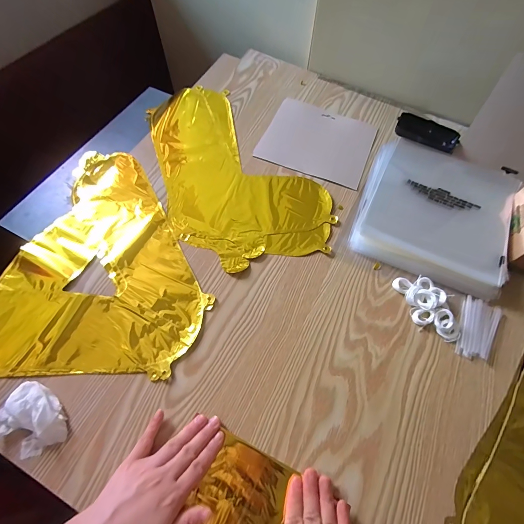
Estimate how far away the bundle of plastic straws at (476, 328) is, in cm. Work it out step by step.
Endpoints: (483, 301), (465, 357)
True size ≈ 7.9 cm
Size in the image = √((483 - 465)² + (357 - 301)²) = 59 px
Focal length ≈ 300 px
Distance = focal length · true size / size in the image = 300 · 7.9 / 59 = 40.2 cm
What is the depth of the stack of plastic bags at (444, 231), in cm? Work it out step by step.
Endpoints: (362, 191), (508, 240)
True size ≈ 24.1 cm
Size in the image = √((508 - 362)² + (240 - 191)²) = 154 px
Distance = focal length · true size / size in the image = 300 · 24.1 / 154 = 46.9 cm
